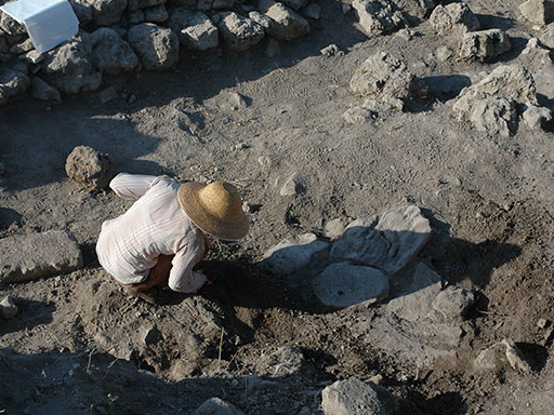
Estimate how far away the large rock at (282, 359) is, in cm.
437.1
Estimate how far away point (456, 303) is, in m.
4.832
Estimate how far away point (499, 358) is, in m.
4.363
